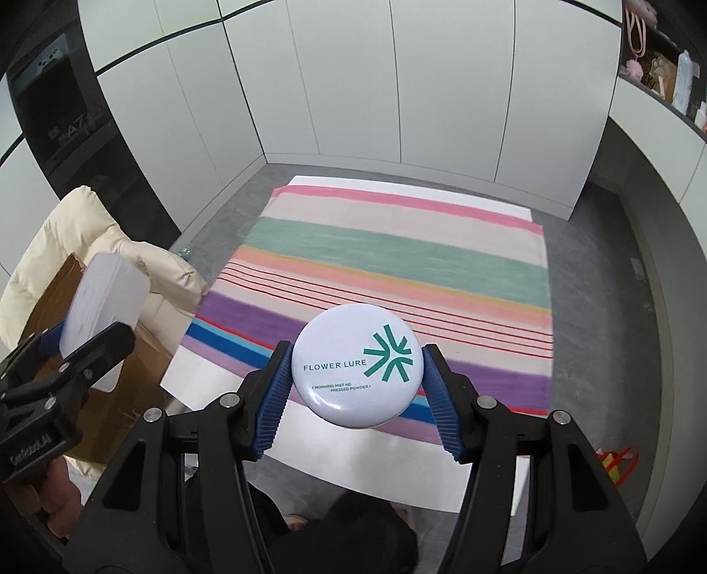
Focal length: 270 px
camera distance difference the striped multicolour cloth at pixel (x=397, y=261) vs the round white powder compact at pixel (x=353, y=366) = 33 cm
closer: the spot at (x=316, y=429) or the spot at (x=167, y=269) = The spot at (x=316, y=429)
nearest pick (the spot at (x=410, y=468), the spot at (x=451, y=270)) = The spot at (x=410, y=468)
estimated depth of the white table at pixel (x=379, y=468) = 26 cm
